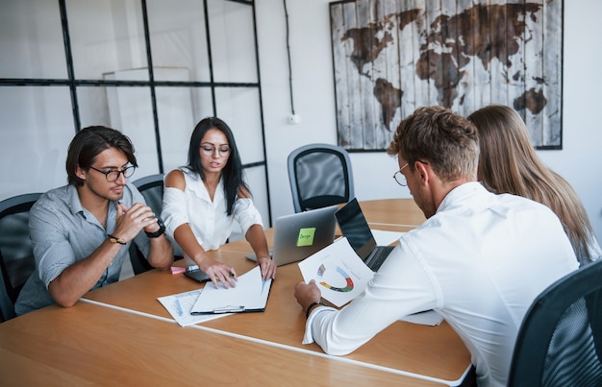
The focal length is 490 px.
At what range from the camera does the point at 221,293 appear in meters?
1.70

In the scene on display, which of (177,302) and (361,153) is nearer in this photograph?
(177,302)

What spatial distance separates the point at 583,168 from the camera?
3578mm

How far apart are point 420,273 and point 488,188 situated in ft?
2.52

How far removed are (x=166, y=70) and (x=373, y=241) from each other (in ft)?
8.44

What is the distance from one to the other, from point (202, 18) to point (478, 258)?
3.75 metres

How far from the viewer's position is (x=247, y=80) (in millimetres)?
4723

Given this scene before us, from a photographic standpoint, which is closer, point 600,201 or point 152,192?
point 152,192

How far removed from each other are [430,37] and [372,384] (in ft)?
11.1

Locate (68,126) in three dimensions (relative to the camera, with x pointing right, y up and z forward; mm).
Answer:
(-1487, 431, 3143)

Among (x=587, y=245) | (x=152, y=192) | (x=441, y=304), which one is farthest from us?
(x=152, y=192)

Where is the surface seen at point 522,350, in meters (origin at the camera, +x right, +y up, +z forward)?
(0.37, -0.26, 0.81)

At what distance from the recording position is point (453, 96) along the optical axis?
12.8 feet

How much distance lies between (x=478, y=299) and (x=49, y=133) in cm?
287

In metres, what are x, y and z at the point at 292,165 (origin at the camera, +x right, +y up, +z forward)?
(-0.05, 0.19, 3.29)

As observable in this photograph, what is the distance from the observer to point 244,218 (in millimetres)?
2342

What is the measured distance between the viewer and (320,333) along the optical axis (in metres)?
1.23

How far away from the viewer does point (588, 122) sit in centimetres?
351

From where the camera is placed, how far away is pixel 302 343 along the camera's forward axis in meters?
1.30

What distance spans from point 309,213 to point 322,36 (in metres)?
2.90

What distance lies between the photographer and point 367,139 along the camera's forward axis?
170 inches

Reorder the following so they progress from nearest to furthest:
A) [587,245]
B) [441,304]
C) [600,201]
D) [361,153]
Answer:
1. [441,304]
2. [587,245]
3. [600,201]
4. [361,153]
